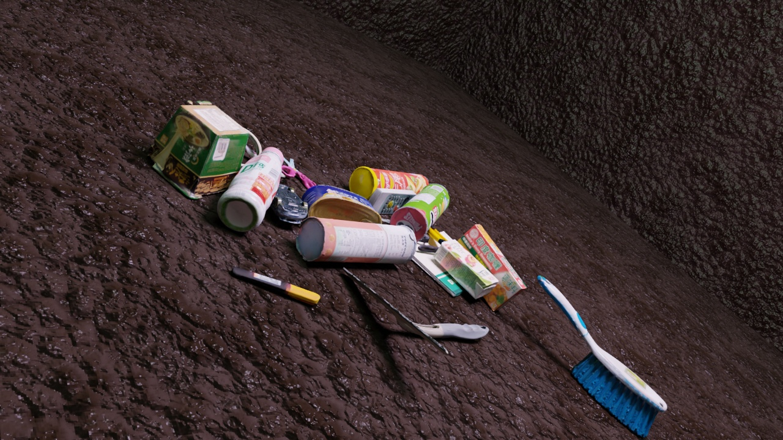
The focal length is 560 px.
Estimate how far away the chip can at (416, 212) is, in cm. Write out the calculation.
Opposite edges: (440, 184), (407, 226)
Actual span across the line of sight ~ 10.8 cm
Span in pixels = sqrt((440 - 407)**2 + (226 - 184)**2) = 53 px
Depth = focal length * actual span / span in pixels = 560 * 10.8 / 53 = 114.1 cm
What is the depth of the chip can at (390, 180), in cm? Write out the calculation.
Opposite edges: (351, 173), (427, 184)
Actual span across the line of sight ~ 16.9 cm
Span in pixels = sqrt((427 - 351)**2 + (184 - 173)**2) = 77 px
Depth = focal length * actual span / span in pixels = 560 * 16.9 / 77 = 122.9 cm
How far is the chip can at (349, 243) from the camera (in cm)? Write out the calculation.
Opposite edges: (296, 239), (417, 243)
Actual span across the line of sight ~ 20.0 cm
Span in pixels = sqrt((417 - 296)**2 + (243 - 239)**2) = 121 px
Depth = focal length * actual span / span in pixels = 560 * 20.0 / 121 = 92.6 cm
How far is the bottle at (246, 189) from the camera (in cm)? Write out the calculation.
Opposite edges: (273, 147), (231, 229)
Actual span across the line of sight ~ 14.6 cm
Span in pixels = sqrt((273 - 231)**2 + (229 - 147)**2) = 92 px
Depth = focal length * actual span / span in pixels = 560 * 14.6 / 92 = 88.9 cm
